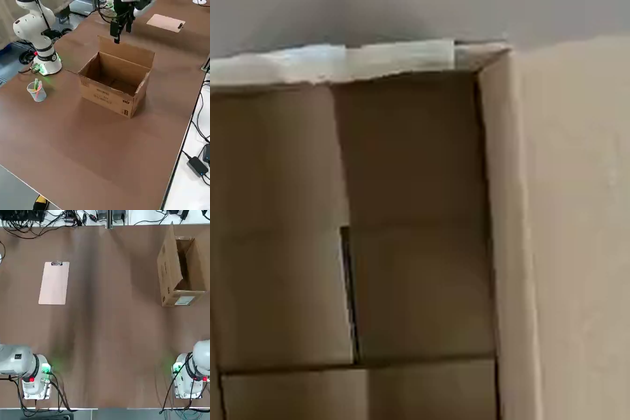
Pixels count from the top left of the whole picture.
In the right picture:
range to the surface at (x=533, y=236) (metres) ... 0.374
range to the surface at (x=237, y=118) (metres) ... 0.560
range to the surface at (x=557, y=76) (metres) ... 0.349
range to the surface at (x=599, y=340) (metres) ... 0.347
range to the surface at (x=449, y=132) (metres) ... 0.565
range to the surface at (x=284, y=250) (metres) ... 0.576
